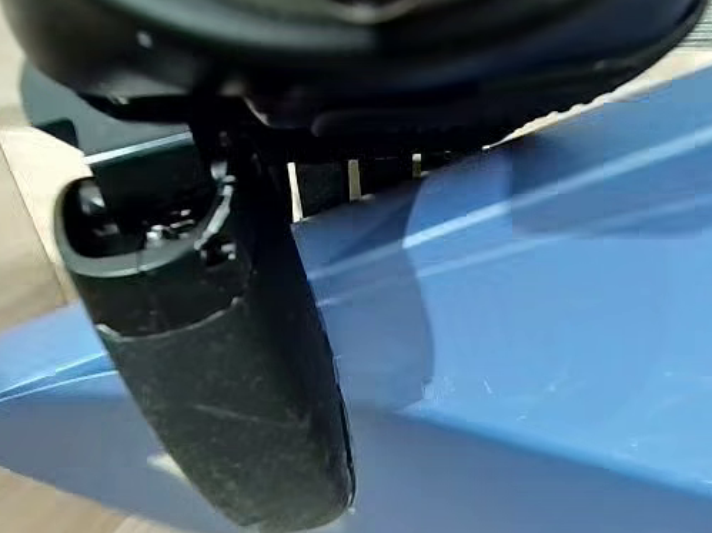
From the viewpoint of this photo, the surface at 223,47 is 5 cm away.
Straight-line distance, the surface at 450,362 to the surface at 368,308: 2 cm.
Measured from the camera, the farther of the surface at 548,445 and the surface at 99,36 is the surface at 548,445.
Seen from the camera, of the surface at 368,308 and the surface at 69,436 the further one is the surface at 69,436.
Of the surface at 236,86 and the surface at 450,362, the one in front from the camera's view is the surface at 236,86.
